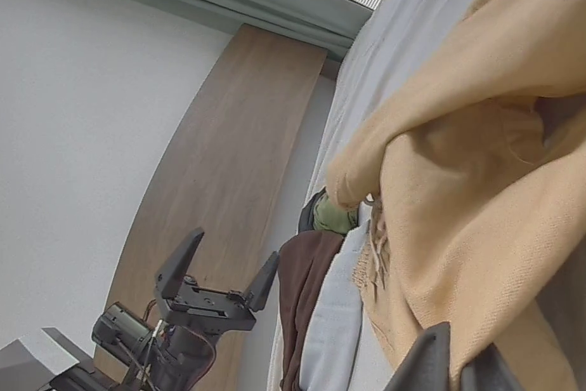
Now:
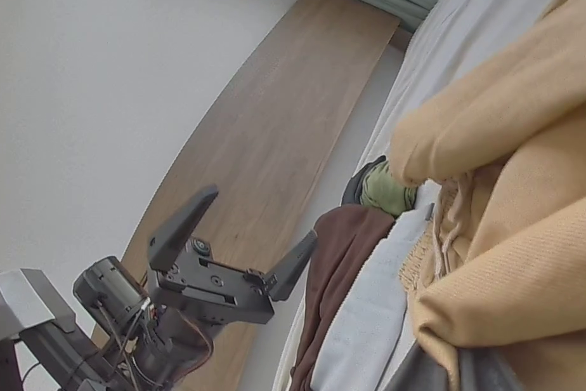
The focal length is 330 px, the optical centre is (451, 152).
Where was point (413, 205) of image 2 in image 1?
[356, 223]
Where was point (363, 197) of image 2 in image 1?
[316, 223]
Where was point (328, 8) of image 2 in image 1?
[258, 48]
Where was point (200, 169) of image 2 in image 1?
[160, 221]
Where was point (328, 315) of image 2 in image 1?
[303, 326]
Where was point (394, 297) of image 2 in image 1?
[351, 296]
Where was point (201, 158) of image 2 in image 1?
[160, 210]
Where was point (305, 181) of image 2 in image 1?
[260, 217]
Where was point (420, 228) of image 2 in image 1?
[363, 240]
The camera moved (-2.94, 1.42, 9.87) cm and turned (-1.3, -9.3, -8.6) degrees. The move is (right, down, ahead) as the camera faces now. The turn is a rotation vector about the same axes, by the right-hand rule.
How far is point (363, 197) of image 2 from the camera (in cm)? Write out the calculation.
Match in image 1: (316, 223)
Lens distortion: too large to triangulate
Estimated depth ≈ 45.6 cm
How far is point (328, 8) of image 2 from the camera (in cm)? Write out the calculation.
Match in image 1: (258, 48)
Lens distortion: too large to triangulate
Estimated depth ≈ 116.6 cm
